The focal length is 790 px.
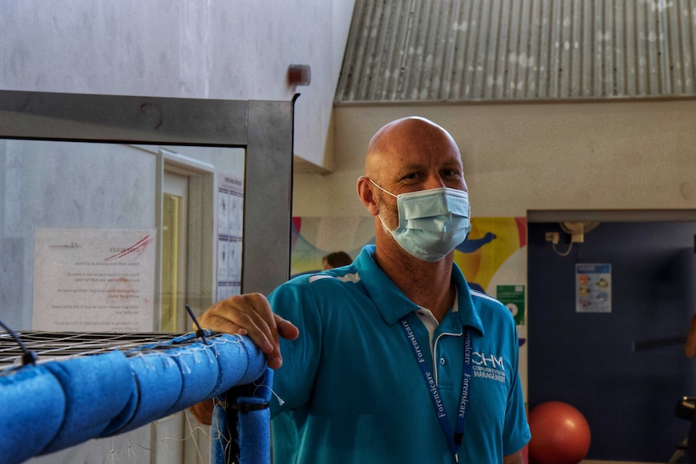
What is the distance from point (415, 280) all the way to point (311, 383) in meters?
0.32

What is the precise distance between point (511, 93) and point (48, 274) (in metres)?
4.08

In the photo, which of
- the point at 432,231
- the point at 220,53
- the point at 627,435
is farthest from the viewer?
the point at 627,435

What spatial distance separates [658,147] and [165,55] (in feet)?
11.7

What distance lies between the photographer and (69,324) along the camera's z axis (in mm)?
2021

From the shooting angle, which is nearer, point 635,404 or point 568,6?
point 568,6

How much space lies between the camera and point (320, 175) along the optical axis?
5.68 m

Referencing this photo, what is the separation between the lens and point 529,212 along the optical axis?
5.49 m

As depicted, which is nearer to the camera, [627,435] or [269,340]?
[269,340]

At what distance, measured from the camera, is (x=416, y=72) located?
573 centimetres

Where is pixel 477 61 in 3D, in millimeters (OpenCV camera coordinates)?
(936, -1230, 5723)

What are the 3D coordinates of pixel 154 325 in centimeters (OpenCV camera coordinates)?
(-50, 24, 207)

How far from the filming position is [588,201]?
17.5 ft

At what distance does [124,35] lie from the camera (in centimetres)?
267

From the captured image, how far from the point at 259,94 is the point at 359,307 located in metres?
2.91

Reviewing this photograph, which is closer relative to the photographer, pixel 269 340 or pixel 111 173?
pixel 269 340

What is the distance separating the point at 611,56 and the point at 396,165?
441 centimetres

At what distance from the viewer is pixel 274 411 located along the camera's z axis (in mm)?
1344

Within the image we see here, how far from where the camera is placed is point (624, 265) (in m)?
7.46

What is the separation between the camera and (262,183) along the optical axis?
1.69m

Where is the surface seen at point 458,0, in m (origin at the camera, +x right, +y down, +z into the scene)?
(0.86, -1.79, 6.14)

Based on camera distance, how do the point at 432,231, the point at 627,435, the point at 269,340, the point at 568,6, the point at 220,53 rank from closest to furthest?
the point at 269,340, the point at 432,231, the point at 220,53, the point at 568,6, the point at 627,435

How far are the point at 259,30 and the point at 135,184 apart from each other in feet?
7.22
